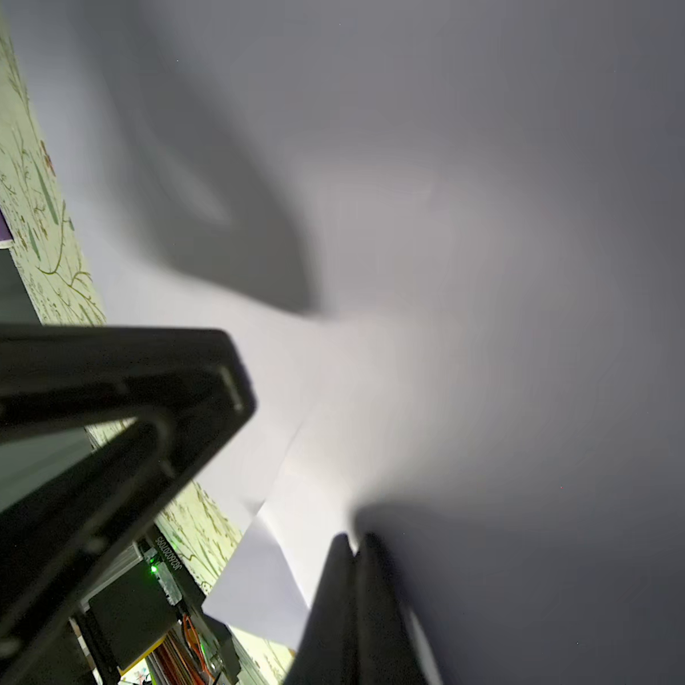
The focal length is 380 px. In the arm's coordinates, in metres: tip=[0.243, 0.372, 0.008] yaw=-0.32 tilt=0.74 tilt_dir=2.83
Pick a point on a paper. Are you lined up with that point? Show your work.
Paper: pixel (540, 238)
Going straight down, the gripper lands at: (367, 550)
Error right in the image ~ 0.027 m
Error up in the image ~ 0.077 m
Image right, in the arm's axes = (cos(yaw), sin(yaw)) = (cos(-0.32), sin(-0.32)) = (0.949, -0.315)
Image up, in the arm's axes = (-sin(yaw), cos(yaw)) = (0.315, 0.949)
Move = error right * image right + error up * image up = 0.027 * (0.949, -0.315) + 0.077 * (0.315, 0.949) = (0.050, 0.065) m
New position = tip + move = (0.243, 0.372) + (0.050, 0.065) = (0.293, 0.437) m
Length of the move = sqrt(0.050**2 + 0.065**2) = 0.082 m
Lined up (within 0.02 m)? 0.082 >= 0.02, so no
